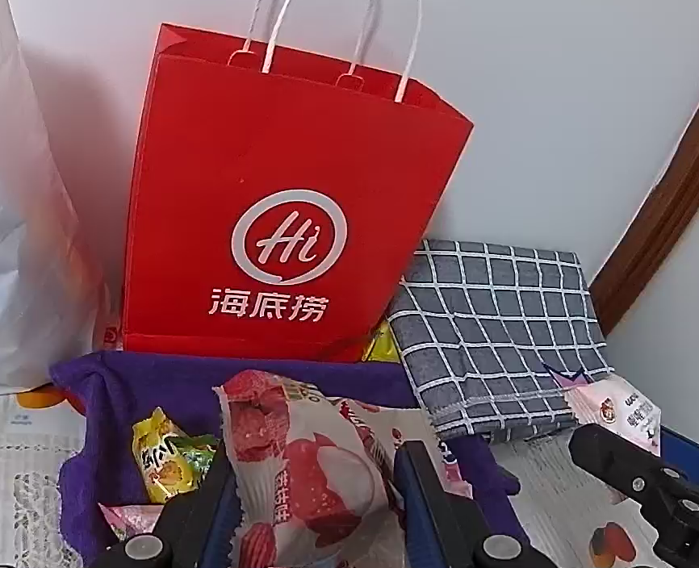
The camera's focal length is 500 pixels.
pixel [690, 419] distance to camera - 0.597 meters.
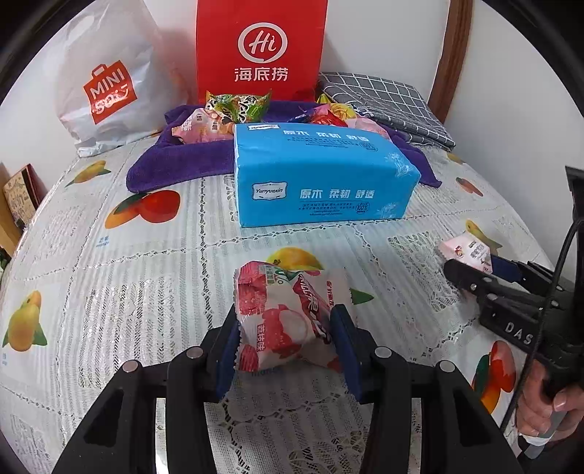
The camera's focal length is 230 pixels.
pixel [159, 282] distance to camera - 0.132 meters.
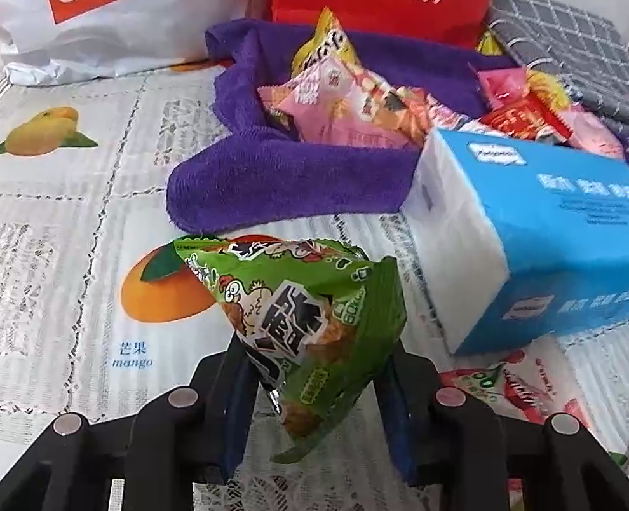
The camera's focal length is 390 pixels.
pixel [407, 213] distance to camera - 0.198 meters.
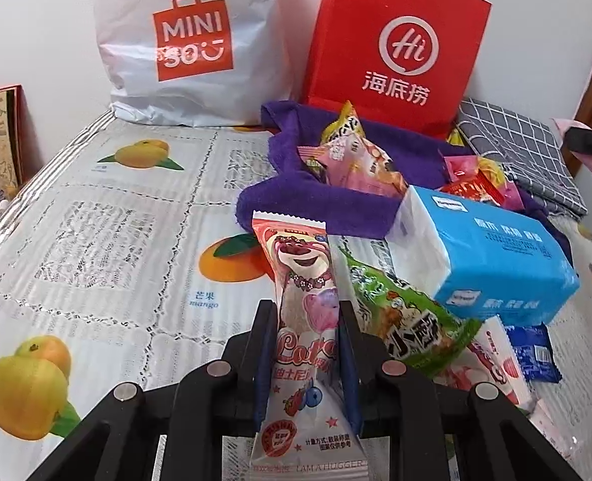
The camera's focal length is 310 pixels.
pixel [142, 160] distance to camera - 0.267 meters.
